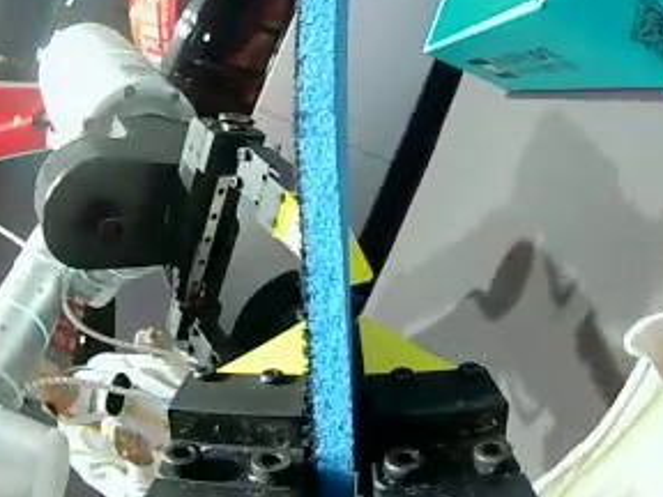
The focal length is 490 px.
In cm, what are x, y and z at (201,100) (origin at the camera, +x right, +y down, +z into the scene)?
(-74.3, -82.1, 260.3)

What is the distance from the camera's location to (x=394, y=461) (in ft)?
0.240

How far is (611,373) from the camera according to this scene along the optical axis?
303 millimetres

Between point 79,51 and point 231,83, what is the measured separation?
95.93 inches

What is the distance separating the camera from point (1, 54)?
460.4 cm

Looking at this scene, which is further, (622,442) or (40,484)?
(40,484)

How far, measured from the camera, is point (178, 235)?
25.5 centimetres

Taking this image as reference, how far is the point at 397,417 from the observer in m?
0.079

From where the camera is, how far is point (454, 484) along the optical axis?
0.070 meters

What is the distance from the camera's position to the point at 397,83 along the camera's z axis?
253.7 centimetres

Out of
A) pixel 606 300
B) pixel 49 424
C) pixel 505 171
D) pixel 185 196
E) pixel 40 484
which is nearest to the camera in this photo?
pixel 185 196

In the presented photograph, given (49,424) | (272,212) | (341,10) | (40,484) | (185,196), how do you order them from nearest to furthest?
1. (341,10)
2. (272,212)
3. (185,196)
4. (40,484)
5. (49,424)

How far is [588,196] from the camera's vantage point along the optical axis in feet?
1.311

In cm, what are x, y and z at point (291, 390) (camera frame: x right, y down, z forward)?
(-0.7, 2.7, 8.9)

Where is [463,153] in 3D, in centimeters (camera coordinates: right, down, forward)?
(21.6, -15.1, 76.3)

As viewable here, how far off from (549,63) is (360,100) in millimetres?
2226

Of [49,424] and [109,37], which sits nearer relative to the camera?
[109,37]

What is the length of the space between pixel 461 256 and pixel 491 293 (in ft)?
0.401

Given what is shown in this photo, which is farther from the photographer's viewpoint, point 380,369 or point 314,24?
point 380,369

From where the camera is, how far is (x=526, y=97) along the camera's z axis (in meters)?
0.583

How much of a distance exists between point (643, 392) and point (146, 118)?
1.029 ft

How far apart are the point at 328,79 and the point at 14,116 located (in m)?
6.667

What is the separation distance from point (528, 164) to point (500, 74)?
118 mm
